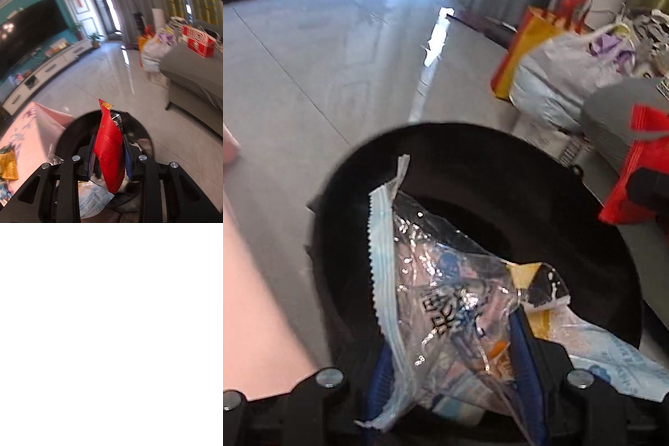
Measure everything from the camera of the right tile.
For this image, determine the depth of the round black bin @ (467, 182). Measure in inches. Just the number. 11.4
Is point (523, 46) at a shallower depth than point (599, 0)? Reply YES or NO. YES
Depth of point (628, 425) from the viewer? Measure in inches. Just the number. 2.4
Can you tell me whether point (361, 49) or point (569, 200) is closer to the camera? point (569, 200)
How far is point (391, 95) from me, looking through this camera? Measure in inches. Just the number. 40.3
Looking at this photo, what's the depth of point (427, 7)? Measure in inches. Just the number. 67.7
